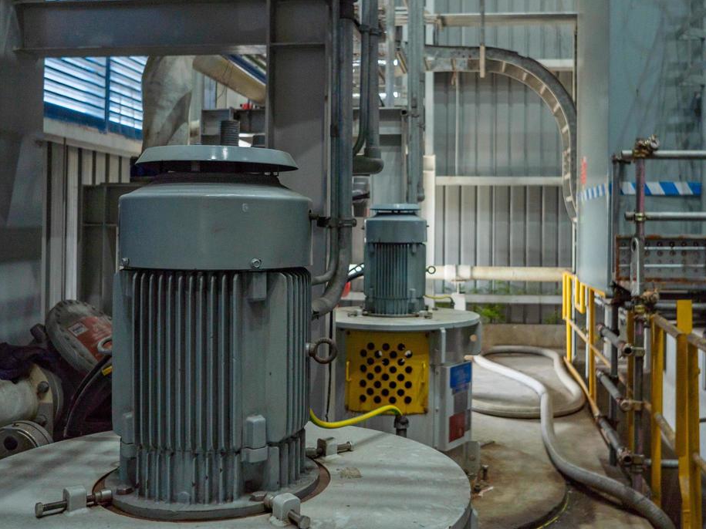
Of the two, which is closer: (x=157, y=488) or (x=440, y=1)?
(x=157, y=488)

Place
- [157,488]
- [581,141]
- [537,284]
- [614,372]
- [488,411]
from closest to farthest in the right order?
[157,488], [614,372], [488,411], [581,141], [537,284]

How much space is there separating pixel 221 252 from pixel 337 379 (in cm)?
292

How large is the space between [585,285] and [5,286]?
5.16m

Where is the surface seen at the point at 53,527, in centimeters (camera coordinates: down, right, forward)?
(51, -58, 148)

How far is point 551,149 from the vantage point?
11.5 meters

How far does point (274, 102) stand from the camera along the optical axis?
11.7ft

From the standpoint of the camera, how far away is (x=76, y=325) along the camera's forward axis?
363 centimetres

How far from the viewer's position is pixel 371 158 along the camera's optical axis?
4.79 meters

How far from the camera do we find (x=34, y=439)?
2.83 meters

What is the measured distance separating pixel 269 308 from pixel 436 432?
2.95 meters

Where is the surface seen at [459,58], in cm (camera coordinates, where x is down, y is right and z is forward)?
(-282, 145, 945)

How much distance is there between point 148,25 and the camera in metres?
3.64

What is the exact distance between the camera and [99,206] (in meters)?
5.44

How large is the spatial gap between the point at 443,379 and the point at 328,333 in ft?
2.70

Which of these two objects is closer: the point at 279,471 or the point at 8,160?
the point at 279,471

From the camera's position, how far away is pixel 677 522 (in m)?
4.68

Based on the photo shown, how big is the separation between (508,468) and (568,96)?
6.21m

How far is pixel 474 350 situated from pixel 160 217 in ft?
10.9

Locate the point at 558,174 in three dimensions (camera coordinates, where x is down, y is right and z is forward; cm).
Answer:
(-149, 342, 1147)

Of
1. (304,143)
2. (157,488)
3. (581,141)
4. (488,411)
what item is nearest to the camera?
(157,488)

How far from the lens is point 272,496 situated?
1517 mm

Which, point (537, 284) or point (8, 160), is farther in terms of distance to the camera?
point (537, 284)
